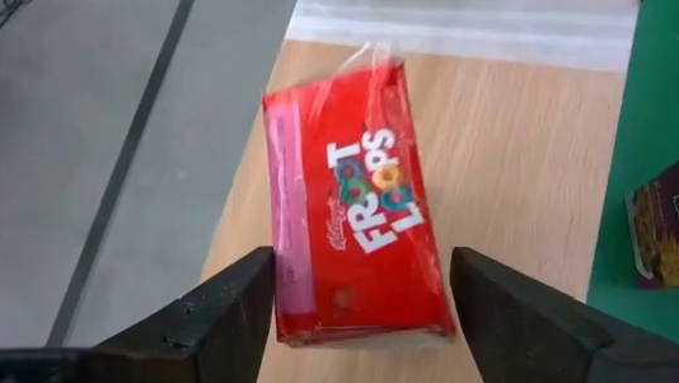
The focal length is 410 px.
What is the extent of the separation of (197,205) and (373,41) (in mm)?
1222

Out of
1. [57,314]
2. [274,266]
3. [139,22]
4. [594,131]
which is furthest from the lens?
[139,22]

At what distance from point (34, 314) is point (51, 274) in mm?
148

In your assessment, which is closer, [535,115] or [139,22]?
[535,115]

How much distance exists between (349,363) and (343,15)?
0.669 ft

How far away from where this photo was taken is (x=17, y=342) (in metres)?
1.40

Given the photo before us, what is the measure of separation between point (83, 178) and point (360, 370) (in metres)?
1.63

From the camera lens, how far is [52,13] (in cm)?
179.6

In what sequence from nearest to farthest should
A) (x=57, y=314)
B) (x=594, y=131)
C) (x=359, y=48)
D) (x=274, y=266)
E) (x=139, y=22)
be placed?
(x=274, y=266), (x=594, y=131), (x=359, y=48), (x=57, y=314), (x=139, y=22)

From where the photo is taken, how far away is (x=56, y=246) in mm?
1459

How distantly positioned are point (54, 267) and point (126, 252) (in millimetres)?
311

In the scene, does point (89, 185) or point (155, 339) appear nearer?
point (155, 339)

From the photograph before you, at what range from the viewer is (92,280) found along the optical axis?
1.38m

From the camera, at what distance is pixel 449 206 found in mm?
214

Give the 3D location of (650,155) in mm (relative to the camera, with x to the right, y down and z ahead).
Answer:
(243, -28, 327)

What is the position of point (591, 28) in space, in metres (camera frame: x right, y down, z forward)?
(0.131, -0.085, 0.217)

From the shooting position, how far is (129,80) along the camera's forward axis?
1.57 metres

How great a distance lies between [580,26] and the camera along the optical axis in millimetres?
219

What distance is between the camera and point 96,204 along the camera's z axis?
146.1 cm

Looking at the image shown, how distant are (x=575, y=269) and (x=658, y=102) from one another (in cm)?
23.2

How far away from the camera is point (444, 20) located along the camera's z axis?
24.1 cm

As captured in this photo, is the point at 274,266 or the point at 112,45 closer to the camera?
the point at 274,266

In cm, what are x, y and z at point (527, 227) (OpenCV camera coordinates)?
(9.1, 1.7, 20.2)
